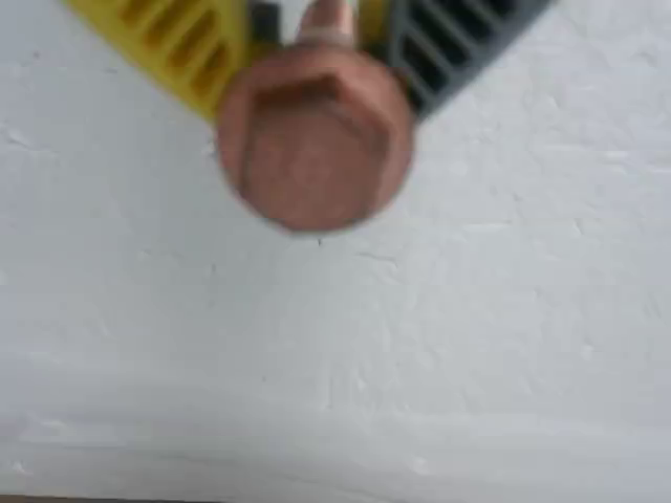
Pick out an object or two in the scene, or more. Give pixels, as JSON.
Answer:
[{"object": "copper bolt", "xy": [314, 141]}]

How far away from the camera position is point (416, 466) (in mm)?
203
